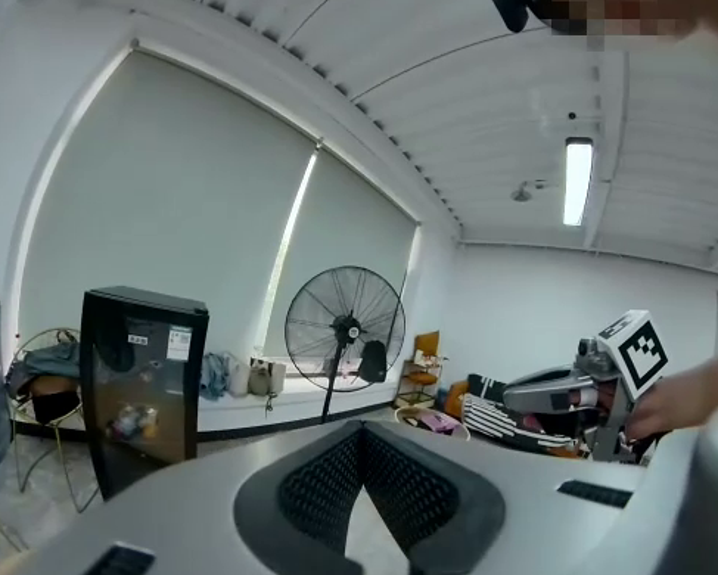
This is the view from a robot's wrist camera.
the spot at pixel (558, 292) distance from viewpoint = 2.50 meters
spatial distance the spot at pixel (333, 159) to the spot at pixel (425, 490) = 2.34 meters
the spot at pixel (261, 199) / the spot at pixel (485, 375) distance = 3.42 meters
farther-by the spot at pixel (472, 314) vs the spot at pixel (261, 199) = 1.56 meters
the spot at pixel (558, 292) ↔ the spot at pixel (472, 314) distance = 1.30 meters
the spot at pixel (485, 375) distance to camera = 2.78 meters
